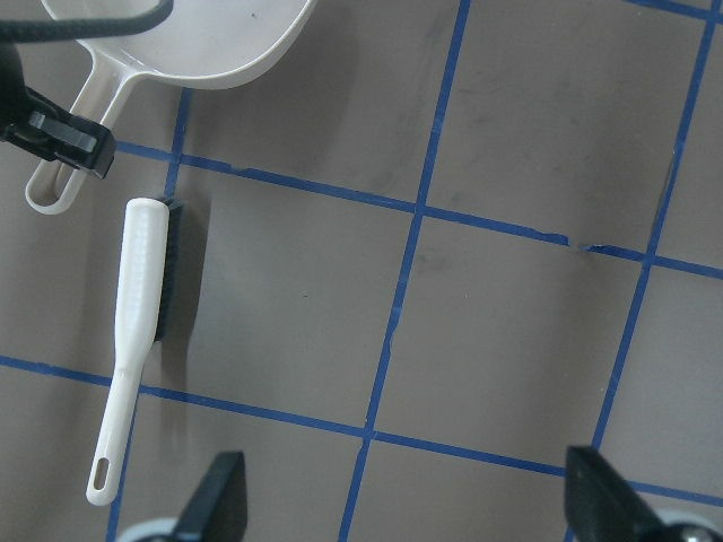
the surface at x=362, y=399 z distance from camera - 54.5 cm
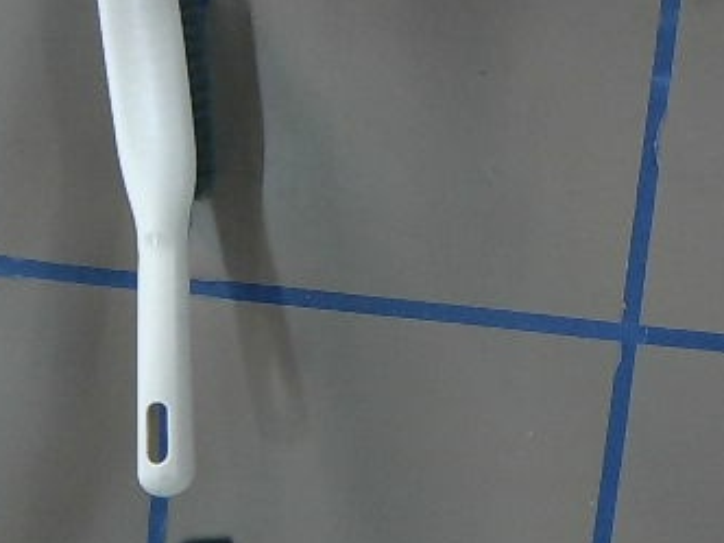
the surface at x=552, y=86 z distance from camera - 51.5 cm
